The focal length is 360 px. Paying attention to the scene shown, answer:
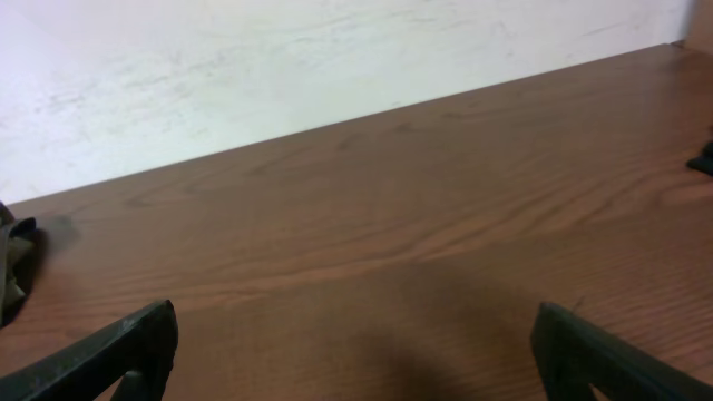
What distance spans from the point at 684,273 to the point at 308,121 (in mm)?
504

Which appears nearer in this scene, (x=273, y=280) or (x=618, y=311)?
(x=618, y=311)

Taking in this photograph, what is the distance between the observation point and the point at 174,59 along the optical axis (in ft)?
1.760

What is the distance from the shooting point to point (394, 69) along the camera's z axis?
571 mm

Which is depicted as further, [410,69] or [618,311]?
[410,69]

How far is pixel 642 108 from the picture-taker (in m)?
0.446

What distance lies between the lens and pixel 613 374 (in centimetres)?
6.8

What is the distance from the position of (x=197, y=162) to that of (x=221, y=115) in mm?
91

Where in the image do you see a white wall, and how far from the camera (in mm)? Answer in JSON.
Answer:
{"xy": [280, 56], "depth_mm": 546}

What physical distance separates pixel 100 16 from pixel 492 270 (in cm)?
59.7

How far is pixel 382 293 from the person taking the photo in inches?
12.05

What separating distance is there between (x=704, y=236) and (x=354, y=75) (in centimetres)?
45.8

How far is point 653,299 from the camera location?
0.250 metres

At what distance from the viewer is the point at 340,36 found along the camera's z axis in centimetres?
53.7

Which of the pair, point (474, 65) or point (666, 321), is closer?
point (666, 321)

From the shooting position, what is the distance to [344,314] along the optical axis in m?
0.298

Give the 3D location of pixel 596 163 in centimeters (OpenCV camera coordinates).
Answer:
(25.9, -3.8, 38.1)

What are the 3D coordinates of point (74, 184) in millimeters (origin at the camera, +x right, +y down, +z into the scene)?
(-495, -26, 635)
